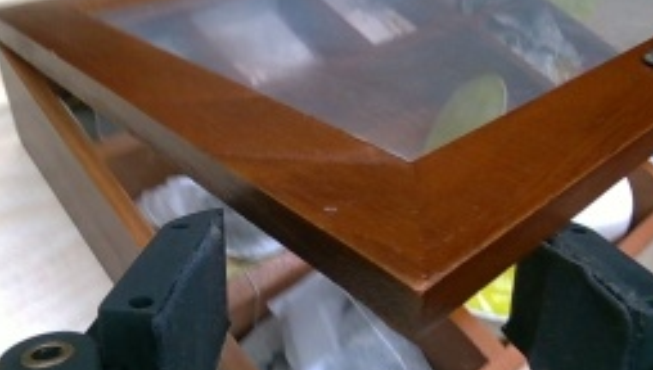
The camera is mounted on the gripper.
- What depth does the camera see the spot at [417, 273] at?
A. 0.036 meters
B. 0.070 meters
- B
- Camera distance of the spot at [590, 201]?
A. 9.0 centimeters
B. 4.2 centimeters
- A
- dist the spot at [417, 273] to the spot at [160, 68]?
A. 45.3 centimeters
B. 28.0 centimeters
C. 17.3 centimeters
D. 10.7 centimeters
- D
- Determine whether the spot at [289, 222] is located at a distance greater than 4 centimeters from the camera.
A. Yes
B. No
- A
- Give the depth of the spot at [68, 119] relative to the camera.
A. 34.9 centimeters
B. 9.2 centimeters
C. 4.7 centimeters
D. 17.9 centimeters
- D
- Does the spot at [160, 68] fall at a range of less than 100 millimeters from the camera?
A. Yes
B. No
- B
